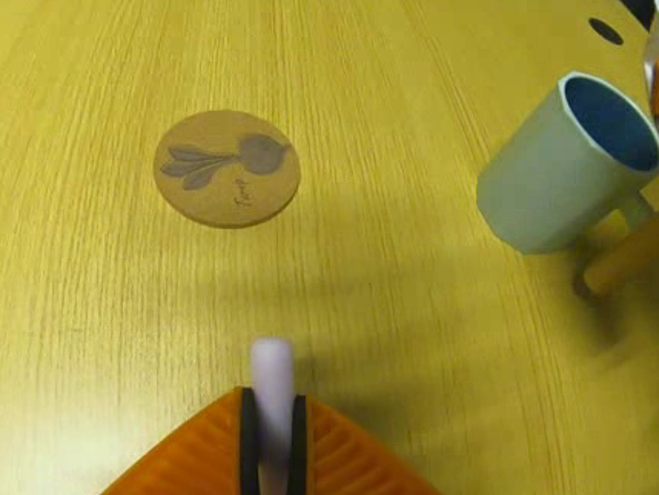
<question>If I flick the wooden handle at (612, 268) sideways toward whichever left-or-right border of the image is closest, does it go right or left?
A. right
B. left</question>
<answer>A</answer>
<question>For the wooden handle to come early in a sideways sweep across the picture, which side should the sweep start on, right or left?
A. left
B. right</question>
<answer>B</answer>
